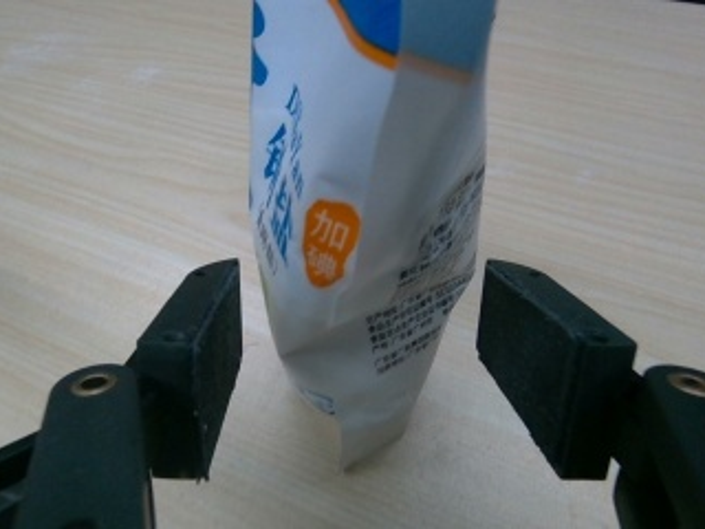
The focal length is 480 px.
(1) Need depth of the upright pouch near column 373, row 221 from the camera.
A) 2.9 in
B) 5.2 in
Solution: A
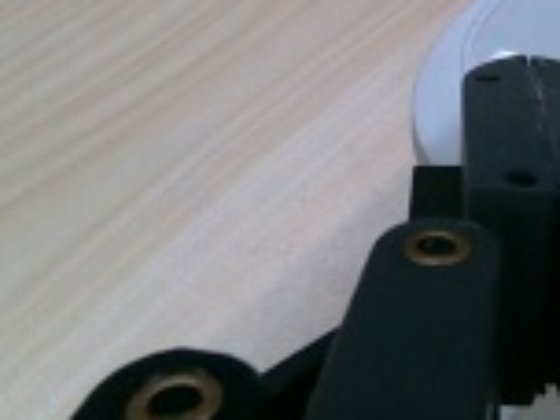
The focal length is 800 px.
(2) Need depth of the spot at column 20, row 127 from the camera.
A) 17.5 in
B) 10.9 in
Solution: B
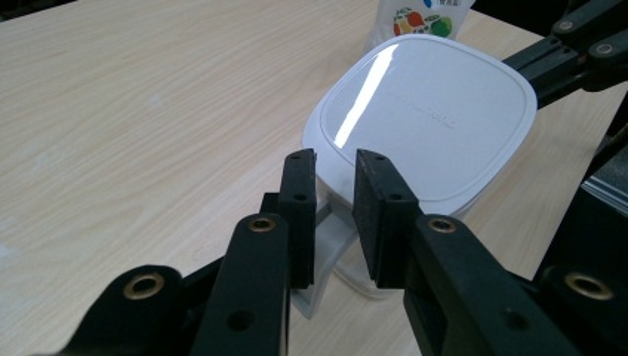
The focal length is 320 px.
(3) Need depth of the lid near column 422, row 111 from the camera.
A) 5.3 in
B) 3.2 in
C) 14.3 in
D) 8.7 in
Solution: A
